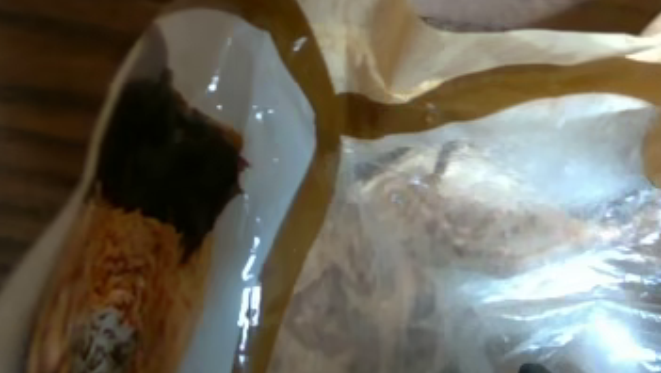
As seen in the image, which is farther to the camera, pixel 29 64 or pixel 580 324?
pixel 580 324

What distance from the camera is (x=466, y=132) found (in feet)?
0.312

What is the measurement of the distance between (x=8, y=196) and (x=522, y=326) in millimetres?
86

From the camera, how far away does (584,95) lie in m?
0.096

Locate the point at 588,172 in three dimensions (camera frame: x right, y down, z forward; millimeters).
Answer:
(42, -2, 101)

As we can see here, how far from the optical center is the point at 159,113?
0.270 feet

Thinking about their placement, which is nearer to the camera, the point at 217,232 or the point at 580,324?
the point at 217,232

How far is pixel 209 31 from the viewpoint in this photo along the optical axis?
0.084 meters

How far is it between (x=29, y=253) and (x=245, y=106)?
4.1 cm

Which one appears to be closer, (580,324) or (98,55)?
(98,55)

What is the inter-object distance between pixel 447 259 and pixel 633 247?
0.036 m

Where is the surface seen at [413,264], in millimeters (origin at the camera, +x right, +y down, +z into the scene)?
(13, 13, 99)

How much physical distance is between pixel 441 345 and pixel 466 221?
2.1cm

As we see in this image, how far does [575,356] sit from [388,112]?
0.192 feet

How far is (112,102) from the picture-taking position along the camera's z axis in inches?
3.43

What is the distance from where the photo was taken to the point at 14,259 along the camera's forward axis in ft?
0.306

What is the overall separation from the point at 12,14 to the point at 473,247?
77mm

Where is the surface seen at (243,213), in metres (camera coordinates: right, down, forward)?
(-0.012, 0.004, 0.088)

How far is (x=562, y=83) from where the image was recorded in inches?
3.77

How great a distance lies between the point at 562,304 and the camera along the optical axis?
0.108 m

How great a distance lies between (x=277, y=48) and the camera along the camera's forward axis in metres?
0.088
